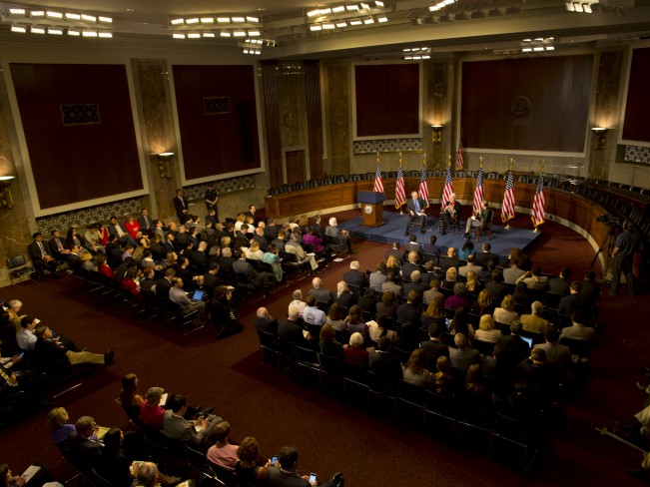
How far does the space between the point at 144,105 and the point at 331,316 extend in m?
10.2

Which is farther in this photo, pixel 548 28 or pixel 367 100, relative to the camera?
pixel 367 100

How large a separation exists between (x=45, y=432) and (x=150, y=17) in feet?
29.1

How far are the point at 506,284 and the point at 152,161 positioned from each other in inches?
429

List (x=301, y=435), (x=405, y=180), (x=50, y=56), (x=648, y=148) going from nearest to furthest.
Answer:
1. (x=301, y=435)
2. (x=50, y=56)
3. (x=648, y=148)
4. (x=405, y=180)

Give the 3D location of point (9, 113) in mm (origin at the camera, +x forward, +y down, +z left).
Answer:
(11839, -3039, 7355)

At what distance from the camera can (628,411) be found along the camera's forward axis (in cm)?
635

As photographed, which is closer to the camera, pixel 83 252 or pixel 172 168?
pixel 83 252

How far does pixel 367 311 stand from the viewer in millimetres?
8099

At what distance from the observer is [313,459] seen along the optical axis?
585cm

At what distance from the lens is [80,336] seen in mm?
9226

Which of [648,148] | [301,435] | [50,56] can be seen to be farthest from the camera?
[648,148]

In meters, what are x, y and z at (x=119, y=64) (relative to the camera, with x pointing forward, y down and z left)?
(13.75, -4.87, 5.59)

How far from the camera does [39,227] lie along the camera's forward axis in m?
12.7

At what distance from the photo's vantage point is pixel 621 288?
391 inches

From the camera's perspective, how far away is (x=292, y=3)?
9825 mm

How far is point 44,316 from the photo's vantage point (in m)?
10.1

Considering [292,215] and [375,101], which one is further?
[375,101]

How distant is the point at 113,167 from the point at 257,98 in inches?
221

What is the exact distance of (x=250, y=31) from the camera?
11.3 metres

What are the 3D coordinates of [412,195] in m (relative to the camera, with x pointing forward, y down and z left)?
(13.99, -1.35, -2.46)

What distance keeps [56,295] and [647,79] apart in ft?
55.8

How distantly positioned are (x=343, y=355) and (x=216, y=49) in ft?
40.8
